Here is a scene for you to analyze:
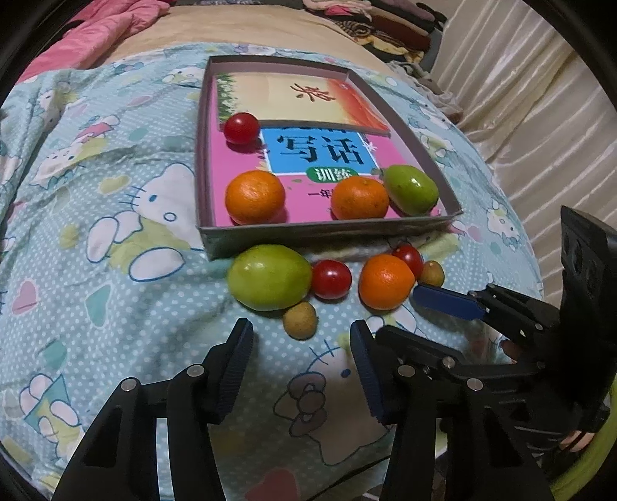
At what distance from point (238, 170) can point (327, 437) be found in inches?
7.95

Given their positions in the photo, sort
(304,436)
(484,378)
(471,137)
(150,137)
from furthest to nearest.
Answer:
(471,137), (150,137), (304,436), (484,378)

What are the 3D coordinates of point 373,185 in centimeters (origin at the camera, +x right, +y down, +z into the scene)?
(4.8, -5.4, 15.3)

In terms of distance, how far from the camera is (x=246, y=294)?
12.5 centimetres

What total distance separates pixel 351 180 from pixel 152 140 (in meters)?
0.18

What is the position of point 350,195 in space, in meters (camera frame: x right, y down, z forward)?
(0.031, -0.046, 0.151)

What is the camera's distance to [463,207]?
24.9 centimetres

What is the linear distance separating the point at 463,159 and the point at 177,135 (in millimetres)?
399

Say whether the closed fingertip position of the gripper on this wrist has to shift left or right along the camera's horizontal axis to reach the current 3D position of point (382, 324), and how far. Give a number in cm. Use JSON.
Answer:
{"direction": "right", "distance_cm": 5.9}

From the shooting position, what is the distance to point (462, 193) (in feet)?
0.84

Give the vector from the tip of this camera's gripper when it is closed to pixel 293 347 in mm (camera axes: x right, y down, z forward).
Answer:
(-6, 16, 8)

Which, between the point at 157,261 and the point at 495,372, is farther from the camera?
the point at 157,261

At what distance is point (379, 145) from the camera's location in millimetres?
240

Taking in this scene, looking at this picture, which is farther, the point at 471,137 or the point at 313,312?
the point at 471,137

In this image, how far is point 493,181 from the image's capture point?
0.33 metres

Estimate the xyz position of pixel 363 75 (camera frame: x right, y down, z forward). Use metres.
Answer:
(0.115, -0.366, 0.344)

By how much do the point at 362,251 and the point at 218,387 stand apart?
0.449ft

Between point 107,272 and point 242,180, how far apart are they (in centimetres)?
10.5

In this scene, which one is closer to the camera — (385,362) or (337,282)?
(385,362)

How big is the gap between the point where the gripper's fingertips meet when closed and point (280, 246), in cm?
4.7

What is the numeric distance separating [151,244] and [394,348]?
15.7 cm

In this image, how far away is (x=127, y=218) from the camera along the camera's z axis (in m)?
0.13

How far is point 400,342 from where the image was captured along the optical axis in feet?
0.40

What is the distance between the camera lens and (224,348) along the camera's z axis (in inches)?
3.55

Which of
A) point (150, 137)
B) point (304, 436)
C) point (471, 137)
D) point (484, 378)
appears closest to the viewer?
point (484, 378)

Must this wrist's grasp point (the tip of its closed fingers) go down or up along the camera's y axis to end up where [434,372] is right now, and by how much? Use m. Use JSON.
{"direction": "down", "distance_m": 0.020}

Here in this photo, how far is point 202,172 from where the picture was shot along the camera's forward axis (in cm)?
14.6
